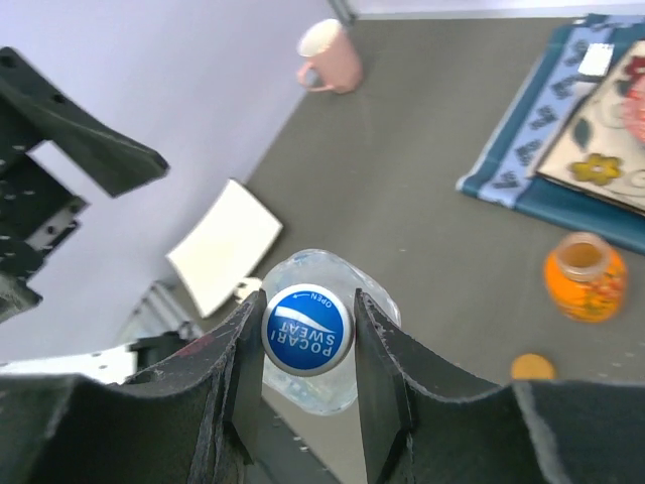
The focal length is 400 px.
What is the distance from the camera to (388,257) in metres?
0.559

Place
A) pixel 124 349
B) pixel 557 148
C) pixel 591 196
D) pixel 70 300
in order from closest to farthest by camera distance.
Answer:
1. pixel 591 196
2. pixel 557 148
3. pixel 124 349
4. pixel 70 300

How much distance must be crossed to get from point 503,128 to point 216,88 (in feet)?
1.742

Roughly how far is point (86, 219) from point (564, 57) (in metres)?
0.800

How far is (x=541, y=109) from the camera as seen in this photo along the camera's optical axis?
0.524m

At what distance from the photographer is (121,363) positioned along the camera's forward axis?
1.652ft

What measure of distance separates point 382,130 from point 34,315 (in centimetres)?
69.6

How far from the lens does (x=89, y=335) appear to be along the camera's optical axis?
779 mm

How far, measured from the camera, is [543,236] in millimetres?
457

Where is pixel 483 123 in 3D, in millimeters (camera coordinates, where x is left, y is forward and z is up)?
(-233, 569, 176)

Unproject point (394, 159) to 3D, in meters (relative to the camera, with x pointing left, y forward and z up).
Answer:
(-0.115, 0.630, 0.136)

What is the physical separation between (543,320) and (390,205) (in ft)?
0.859

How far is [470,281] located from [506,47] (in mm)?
385

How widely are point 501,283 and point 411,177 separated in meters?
0.213

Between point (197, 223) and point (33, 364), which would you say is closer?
point (33, 364)

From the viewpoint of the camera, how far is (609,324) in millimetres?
389

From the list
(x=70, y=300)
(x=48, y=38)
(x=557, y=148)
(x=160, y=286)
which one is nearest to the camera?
(x=557, y=148)

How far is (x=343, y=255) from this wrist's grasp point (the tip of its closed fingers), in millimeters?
458

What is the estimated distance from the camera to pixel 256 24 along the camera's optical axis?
0.775m

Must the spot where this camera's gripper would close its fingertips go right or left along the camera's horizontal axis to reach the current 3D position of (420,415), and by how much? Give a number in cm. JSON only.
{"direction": "right", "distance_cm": 1.8}

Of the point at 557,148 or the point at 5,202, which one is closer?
the point at 5,202

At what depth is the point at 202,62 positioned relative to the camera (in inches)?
28.82

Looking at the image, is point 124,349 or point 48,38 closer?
point 124,349

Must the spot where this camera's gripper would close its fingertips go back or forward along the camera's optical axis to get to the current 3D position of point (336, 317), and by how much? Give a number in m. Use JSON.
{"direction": "back", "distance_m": 0.025}

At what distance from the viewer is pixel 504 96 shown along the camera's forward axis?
1.862 ft

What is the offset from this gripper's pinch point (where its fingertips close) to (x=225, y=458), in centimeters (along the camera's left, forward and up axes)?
(1.4, -7.6, -1.9)

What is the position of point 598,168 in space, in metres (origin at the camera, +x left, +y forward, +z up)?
(-0.314, 0.444, 0.087)
